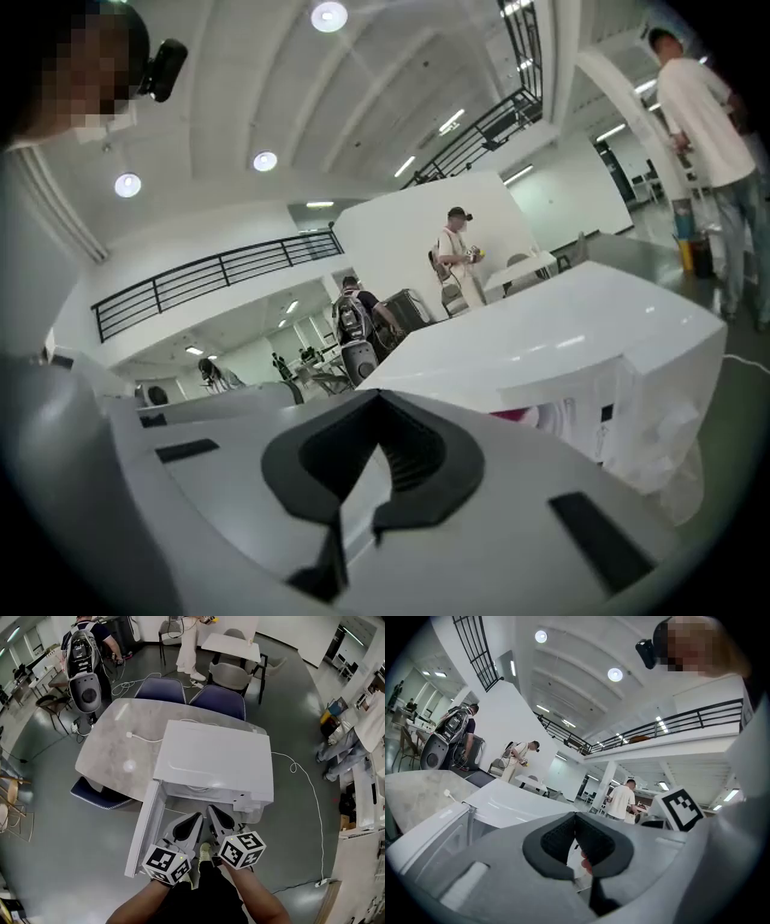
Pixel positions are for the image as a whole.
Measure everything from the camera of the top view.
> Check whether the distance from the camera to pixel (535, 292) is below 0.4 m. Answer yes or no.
Yes.
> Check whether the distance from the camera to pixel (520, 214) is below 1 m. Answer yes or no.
No.
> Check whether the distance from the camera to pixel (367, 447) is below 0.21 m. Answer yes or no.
Yes.
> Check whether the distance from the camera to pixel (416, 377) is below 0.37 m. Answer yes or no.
Yes.
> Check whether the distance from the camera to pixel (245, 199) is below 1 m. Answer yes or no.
No.
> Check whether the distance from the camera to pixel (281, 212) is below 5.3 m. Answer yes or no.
Yes.
